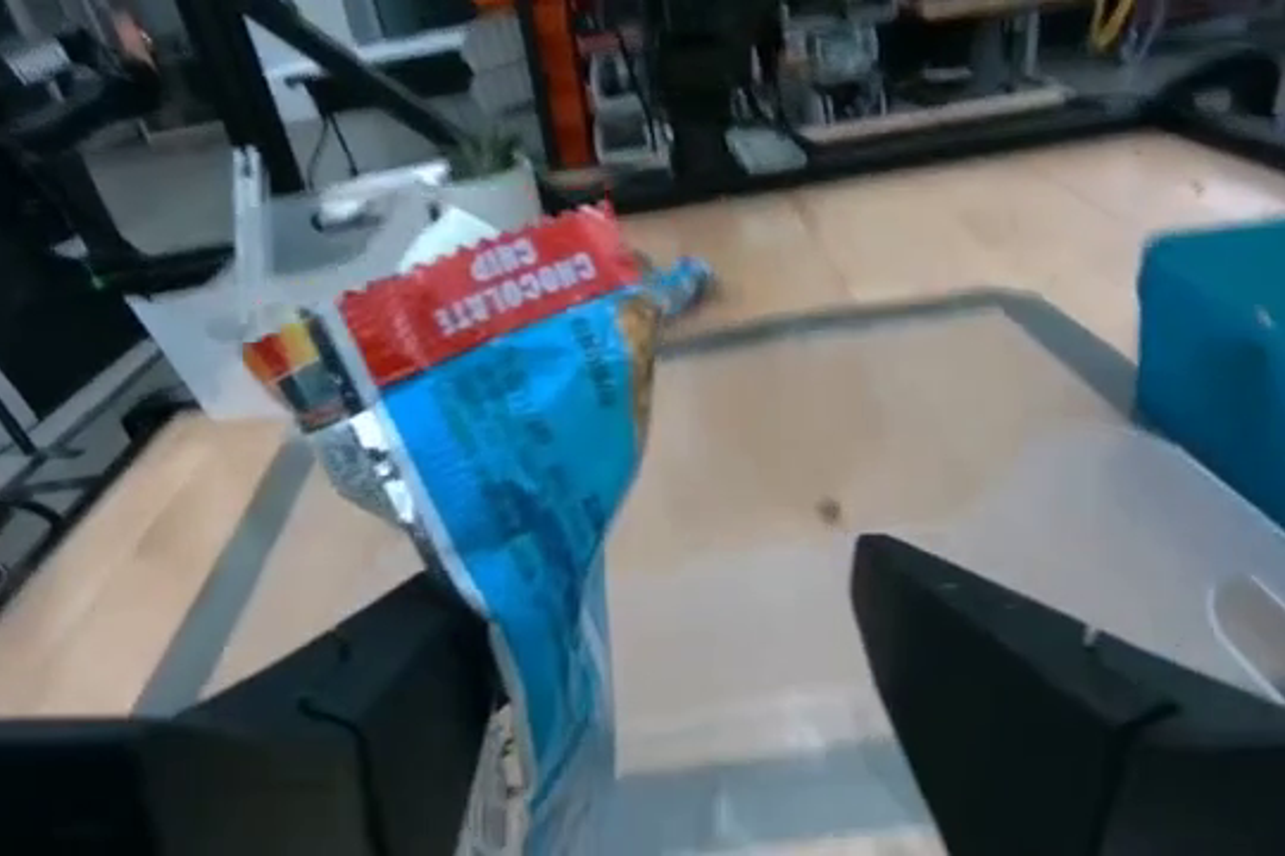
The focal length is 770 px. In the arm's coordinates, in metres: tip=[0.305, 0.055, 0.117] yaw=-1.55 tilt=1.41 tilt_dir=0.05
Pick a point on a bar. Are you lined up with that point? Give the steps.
Bar: at (522, 452)
Where the gripper would land, going straight down: (685, 561)
Error right in the image ≈ -0.014 m
Error up in the image ≈ -0.016 m (as if seen from straight overhead; perspective puts the point's pixel above the landing spot)
Image right, in the arm's axes = (cos(yaw), sin(yaw)) = (cos(-1.55), sin(-1.55)) = (0.021, -1.000)
Image up, in the arm's axes = (-sin(yaw), cos(yaw)) = (1.000, 0.021)
Move = error right × image right + error up × image up = -0.014 × (0.021, -1.000) + (-0.016) × (1.000, 0.021) = (-0.016, 0.014) m
New position = tip + move = (0.305, 0.055) + (-0.016, 0.014) = (0.289, 0.069) m
Length of the move = √((-0.016)² + 0.014²) = 0.021 m
Lined up (within 0.02 m)? 0.021 ≥ 0.02, so no
